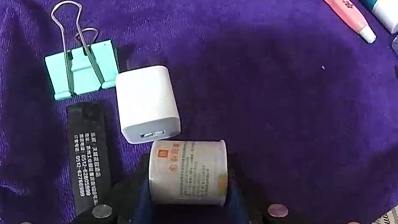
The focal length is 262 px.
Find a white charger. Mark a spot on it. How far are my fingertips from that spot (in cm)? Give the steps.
Where the fingertips would meet: at (188, 163), depth ≈ 13.1 cm
White charger: at (147, 104), depth ≈ 11.5 cm
Ahead = object depth - fingertip depth = 11.5 - 13.1 = -1.6 cm
Right of the fingertips ≈ -1.8 cm
Down from the fingertips ≈ -3.1 cm
Distance = √(ahead² + right² + down²) = √((-1.6)² + (-1.8)² + (-3.1)²) = 3.9 cm
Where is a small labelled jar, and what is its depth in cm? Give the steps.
Position in the image: (188, 172)
Edge pixels: (149, 173), (228, 174)
Apparent span = √((228 - 149)² + (174 - 173)²) = 79 px
Real span ≈ 3.1 cm
Distance from the camera = focal length · real span / apparent span = 262 · 3.1 / 79 = 10.3 cm
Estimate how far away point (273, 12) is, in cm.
17.8
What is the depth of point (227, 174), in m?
0.098
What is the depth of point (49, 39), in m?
0.156
